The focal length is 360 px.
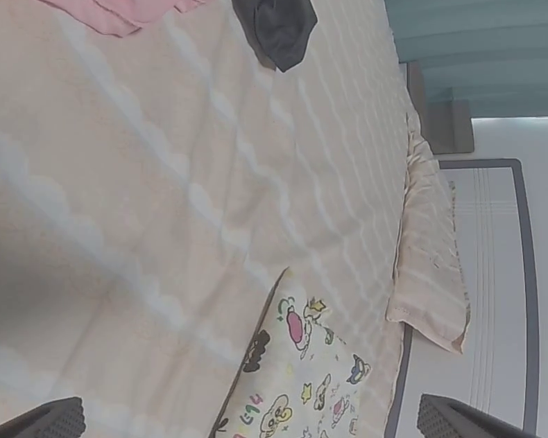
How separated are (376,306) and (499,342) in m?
0.62

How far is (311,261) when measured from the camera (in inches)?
16.86

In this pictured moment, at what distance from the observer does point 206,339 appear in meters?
0.26

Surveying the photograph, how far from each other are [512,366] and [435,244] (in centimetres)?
46.5

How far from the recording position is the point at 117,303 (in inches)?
7.39

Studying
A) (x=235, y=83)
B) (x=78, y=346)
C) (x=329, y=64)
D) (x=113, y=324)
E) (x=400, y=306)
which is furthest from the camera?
(x=400, y=306)

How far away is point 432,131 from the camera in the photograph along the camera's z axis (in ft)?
5.43

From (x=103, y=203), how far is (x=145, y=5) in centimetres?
11.9

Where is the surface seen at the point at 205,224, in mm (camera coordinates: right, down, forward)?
(-50, 4, 258)

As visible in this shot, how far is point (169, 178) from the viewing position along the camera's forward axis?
0.23 m

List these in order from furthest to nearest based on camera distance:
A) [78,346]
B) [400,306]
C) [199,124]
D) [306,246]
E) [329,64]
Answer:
1. [400,306]
2. [329,64]
3. [306,246]
4. [199,124]
5. [78,346]

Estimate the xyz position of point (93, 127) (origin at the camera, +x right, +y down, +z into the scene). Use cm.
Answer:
(-9.6, -5.0, 17.6)

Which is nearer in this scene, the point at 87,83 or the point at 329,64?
the point at 87,83

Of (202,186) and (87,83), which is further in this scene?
(202,186)

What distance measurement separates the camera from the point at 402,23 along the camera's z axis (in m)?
1.40

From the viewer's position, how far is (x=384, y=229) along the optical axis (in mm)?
820

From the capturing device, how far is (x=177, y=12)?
0.767ft

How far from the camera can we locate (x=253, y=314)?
0.32 metres

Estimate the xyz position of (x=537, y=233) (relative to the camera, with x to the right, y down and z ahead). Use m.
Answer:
(1.004, 0.050, 1.201)

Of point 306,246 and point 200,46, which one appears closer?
point 200,46

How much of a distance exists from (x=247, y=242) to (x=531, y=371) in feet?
3.73

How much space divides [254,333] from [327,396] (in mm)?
160

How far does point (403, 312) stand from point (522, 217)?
760 millimetres
